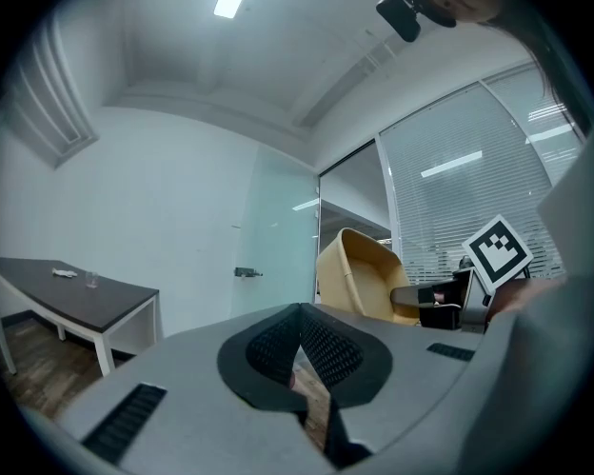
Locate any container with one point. (360, 273)
